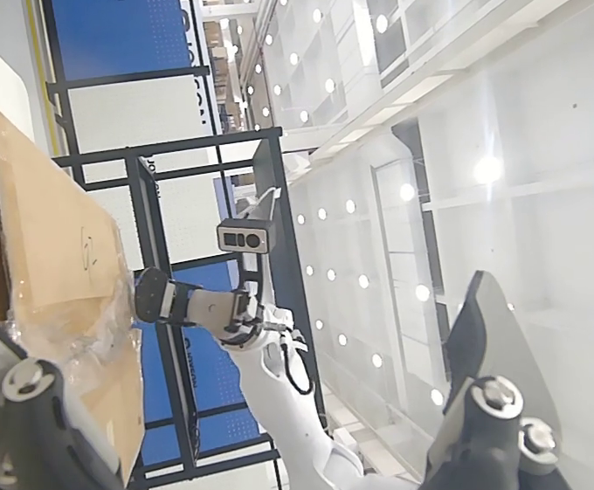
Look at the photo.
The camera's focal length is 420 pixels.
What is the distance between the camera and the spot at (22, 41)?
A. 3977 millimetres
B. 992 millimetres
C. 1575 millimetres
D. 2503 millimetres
D.
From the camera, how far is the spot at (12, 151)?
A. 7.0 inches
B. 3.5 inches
A.
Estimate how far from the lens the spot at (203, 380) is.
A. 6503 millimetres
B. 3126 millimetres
B.
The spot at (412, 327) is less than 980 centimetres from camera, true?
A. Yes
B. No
A.
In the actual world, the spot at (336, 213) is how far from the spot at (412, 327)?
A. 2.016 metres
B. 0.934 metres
A.
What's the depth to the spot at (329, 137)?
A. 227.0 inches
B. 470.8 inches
A.
